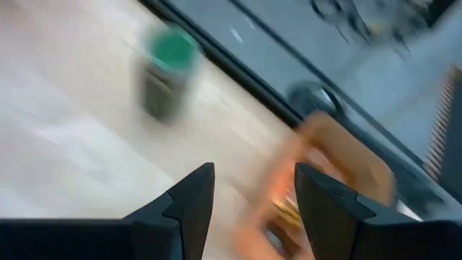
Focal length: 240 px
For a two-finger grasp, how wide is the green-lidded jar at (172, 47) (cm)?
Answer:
Probably around 4.0 cm.
